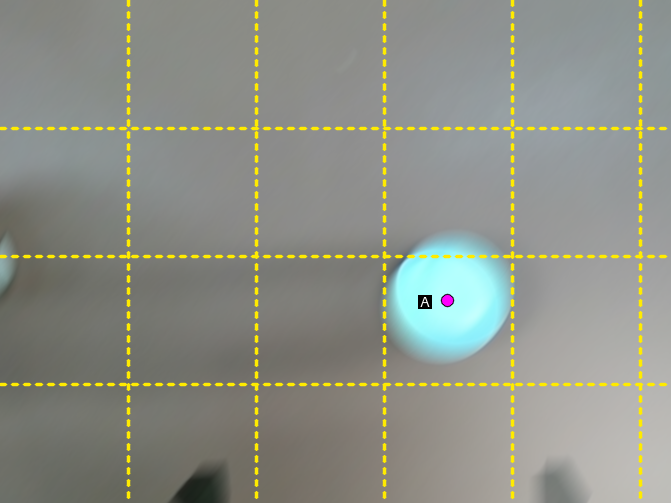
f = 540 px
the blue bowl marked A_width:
12.5 cm
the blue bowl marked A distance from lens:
58.3 cm
